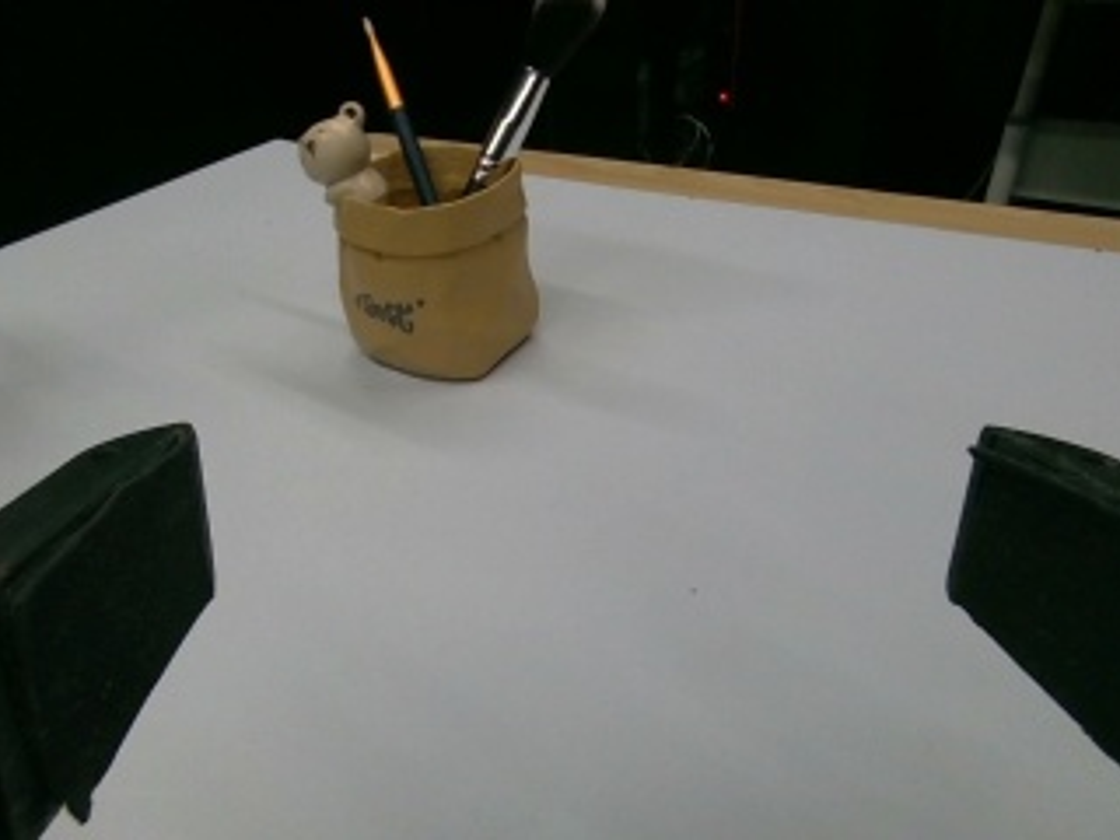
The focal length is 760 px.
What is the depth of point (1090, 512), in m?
0.07
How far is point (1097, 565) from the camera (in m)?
0.07
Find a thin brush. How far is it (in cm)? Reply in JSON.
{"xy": [554, 43], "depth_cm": 28.0}
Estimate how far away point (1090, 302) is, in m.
0.31
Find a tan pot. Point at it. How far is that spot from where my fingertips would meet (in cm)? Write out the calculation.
Where the fingertips would meet: at (570, 464), depth ≈ 11.2 cm
Tan pot: at (435, 271), depth ≈ 28.6 cm
Forward = object depth - fingertip depth = 28.6 - 11.2 = 17.4 cm
Right of the fingertips ≈ -3.7 cm
Down from the fingertips ≈ -6.2 cm
Distance = √(forward² + right² + down²) = √(17.4² + (-3.7)² + (-6.2)²) = 18.8 cm
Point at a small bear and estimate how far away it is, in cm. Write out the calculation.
Location: (334, 145)
Opposite edges: (306, 167), (370, 149)
Apparent span = √((370 - 306)² + (167 - 149)²) = 66 px
True span ≈ 2.5 cm
Distance = focal length · true span / apparent span = 760 · 2.5 / 66 = 28.8 cm
